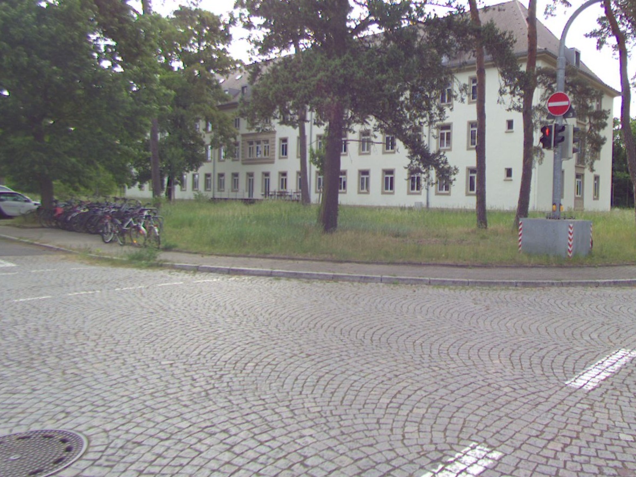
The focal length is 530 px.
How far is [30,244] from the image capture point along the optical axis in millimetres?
17298

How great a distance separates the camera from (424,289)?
9.23 m

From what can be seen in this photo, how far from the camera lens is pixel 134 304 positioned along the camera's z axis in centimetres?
770

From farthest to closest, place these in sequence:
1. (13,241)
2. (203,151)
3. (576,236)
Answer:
(203,151)
(13,241)
(576,236)

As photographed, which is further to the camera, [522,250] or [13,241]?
[13,241]

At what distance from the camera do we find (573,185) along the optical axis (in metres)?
41.0

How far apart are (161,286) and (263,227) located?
705 centimetres

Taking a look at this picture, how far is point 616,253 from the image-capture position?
13343 millimetres

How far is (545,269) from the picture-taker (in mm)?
11438

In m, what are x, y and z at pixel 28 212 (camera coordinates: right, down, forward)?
(-12.35, -1.11, 24.87)

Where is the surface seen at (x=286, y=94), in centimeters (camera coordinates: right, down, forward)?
(-66, -301, 1161)

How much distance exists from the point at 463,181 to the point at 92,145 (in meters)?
26.9

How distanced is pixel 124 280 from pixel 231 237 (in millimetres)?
5045

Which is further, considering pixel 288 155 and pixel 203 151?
pixel 203 151

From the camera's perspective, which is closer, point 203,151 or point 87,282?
point 87,282

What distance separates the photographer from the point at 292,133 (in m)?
56.3

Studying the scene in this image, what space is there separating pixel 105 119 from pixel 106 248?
1165 centimetres

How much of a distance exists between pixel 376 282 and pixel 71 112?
19446 mm

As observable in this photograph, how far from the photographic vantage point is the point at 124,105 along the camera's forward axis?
2346 centimetres

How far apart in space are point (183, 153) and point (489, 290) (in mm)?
49625

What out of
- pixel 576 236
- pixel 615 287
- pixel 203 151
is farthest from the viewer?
pixel 203 151

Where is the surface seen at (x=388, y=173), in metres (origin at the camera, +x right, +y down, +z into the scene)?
(6.52, -5.79, 48.48)

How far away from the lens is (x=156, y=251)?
1496 cm
